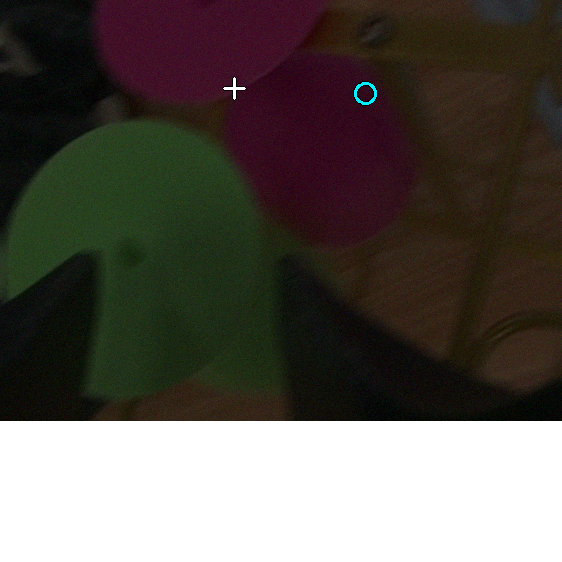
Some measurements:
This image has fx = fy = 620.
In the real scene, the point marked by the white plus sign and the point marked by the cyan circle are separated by 10 cm, point to point.
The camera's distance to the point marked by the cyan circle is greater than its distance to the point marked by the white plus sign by 9 cm.
